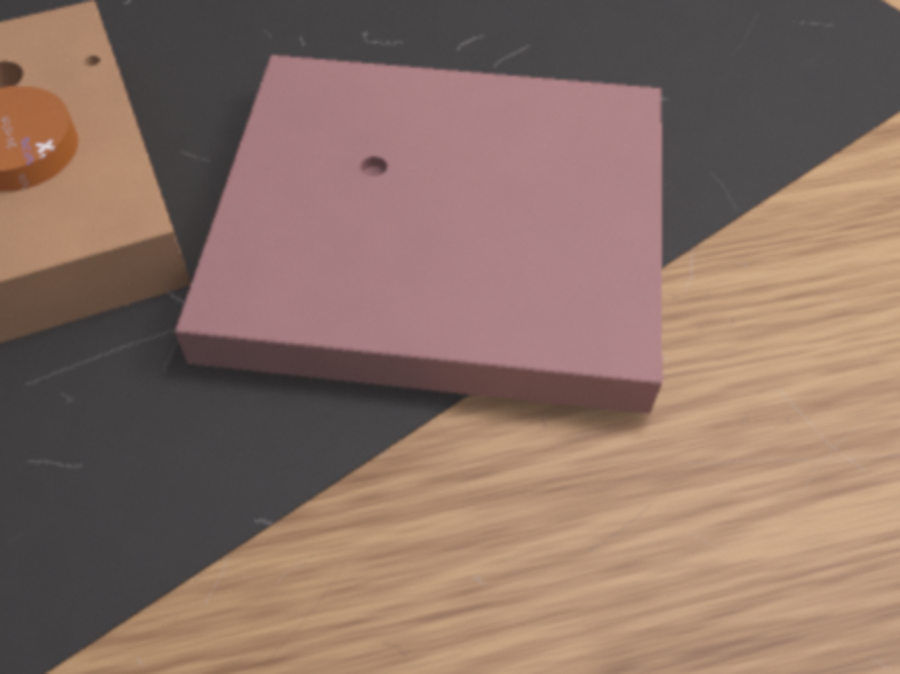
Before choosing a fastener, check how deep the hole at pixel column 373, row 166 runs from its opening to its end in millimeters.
5 millimeters
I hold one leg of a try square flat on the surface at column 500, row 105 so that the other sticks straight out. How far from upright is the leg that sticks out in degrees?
0 deg
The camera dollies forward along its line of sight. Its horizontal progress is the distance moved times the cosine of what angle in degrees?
54 deg
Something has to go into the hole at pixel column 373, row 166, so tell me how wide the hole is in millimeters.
10 millimeters
